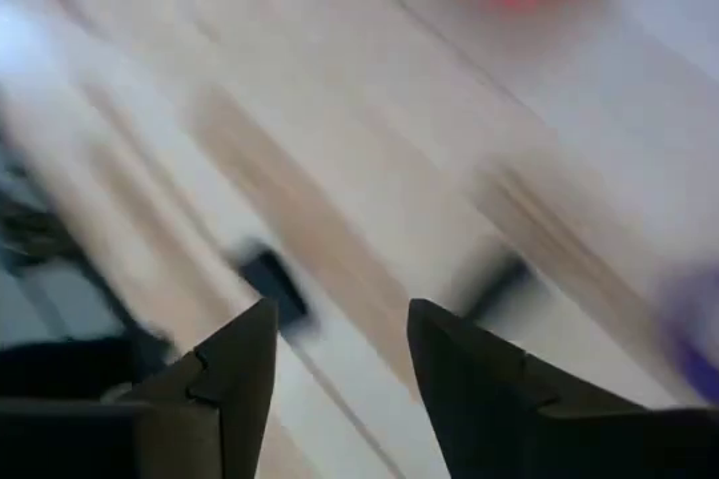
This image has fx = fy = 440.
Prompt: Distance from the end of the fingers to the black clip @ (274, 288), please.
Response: 15cm.

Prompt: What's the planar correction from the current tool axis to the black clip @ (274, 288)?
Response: Left: 3cm, then down: 6cm.

